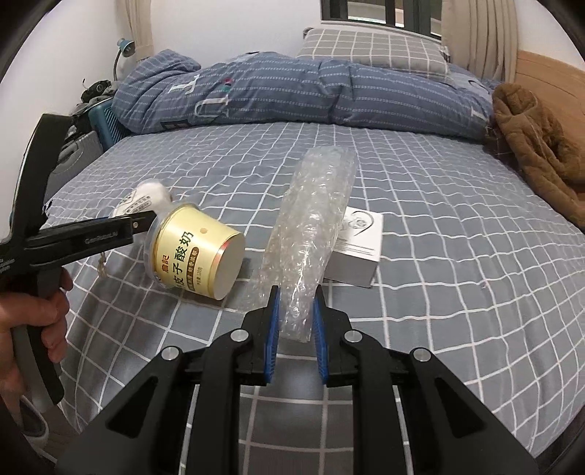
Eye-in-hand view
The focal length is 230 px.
The 3D distance between the white earphone box @ (x=360, y=249) and the cup @ (x=197, y=256) comes to 13 centimetres.
The camera sees the pack @ (x=146, y=196) at a depth of 19 centimetres.
Along the camera's viewing axis, pixel (x=472, y=168) is 44 centimetres out.
Of the folded blue duvet @ (x=293, y=95) and the cup @ (x=197, y=256), the shallower in depth is the cup.
The photo places the white earphone box @ (x=360, y=249) at a depth of 19 centimetres.
In camera coordinates, pixel (x=135, y=201) has a depth of 18 centimetres.
